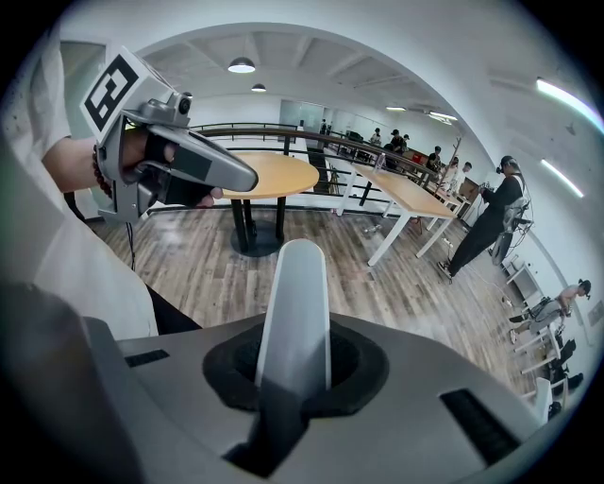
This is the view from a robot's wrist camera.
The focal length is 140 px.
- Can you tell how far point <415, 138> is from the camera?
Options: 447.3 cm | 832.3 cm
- 447.3 cm
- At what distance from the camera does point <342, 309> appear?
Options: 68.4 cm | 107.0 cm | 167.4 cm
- 107.0 cm
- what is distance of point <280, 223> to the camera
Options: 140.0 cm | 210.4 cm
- 140.0 cm
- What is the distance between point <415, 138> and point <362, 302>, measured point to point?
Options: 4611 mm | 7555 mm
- 7555 mm
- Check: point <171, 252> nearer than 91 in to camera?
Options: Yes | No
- Yes
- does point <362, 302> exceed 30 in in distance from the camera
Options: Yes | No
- Yes
